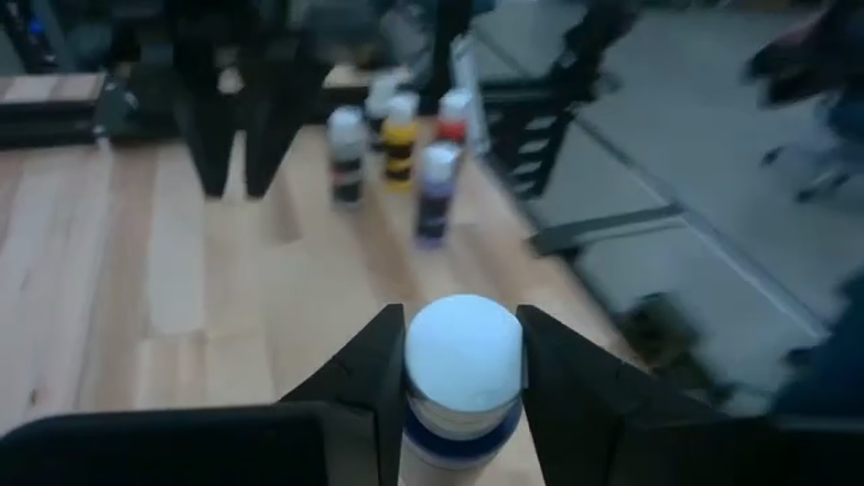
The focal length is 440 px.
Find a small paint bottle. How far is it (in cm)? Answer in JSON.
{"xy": [400, 123], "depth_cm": 43.9}
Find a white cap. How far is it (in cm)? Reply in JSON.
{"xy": [442, 153], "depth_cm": 36.9}
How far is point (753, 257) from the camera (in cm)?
176.0
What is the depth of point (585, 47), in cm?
64.2
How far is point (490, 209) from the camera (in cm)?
48.0
